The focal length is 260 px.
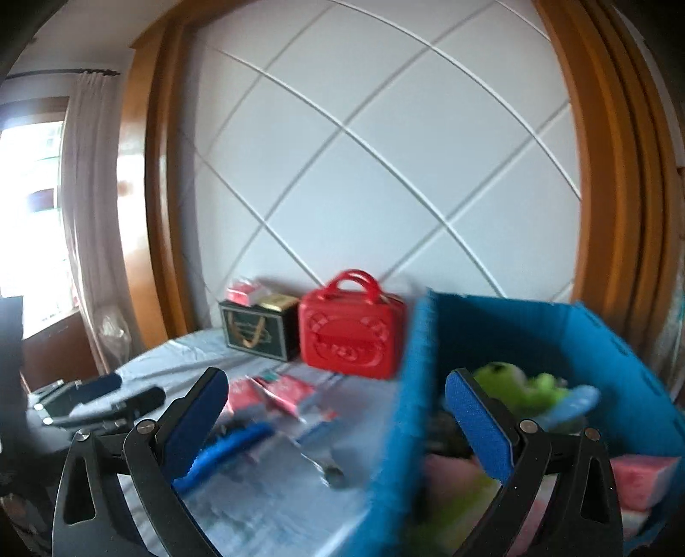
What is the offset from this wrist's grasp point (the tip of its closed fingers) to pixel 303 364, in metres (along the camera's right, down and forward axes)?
(-0.111, 0.194, 0.683)

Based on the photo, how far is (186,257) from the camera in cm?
102.0

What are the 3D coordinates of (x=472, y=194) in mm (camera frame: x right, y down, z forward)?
(378, -276, 639)

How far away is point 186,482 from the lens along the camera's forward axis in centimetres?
36.8

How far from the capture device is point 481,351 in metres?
0.539

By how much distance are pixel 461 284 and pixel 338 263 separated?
0.390 m

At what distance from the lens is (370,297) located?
26.83 inches

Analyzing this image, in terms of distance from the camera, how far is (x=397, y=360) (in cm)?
69.6

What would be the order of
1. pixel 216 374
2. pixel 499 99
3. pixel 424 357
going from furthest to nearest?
1. pixel 499 99
2. pixel 424 357
3. pixel 216 374

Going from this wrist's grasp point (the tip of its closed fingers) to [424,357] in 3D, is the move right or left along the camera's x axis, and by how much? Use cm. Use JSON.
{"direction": "right", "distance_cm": 10.4}

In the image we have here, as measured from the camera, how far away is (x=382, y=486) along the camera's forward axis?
15.3 cm

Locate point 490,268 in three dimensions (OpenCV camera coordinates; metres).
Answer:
(0.449, -0.069, 0.683)

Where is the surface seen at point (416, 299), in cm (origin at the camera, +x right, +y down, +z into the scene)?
(24.2, 2.2, 78.6)

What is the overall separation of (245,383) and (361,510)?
434 mm

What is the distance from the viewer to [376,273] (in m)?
0.804

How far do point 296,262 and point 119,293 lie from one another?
1372mm

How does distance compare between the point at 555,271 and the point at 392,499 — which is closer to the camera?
the point at 392,499

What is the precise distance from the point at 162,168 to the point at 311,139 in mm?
653

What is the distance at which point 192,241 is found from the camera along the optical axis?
1004 millimetres

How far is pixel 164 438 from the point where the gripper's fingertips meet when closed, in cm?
9.0

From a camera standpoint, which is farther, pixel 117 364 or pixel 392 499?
pixel 117 364

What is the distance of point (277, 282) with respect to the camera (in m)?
0.927

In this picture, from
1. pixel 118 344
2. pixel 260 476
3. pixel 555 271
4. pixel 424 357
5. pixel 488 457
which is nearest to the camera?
pixel 488 457

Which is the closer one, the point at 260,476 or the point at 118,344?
the point at 260,476

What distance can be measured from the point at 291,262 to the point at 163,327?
708mm

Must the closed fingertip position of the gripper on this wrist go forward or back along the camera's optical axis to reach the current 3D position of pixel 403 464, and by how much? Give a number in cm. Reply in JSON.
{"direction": "forward", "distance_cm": 3.4}

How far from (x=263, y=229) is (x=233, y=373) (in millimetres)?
495
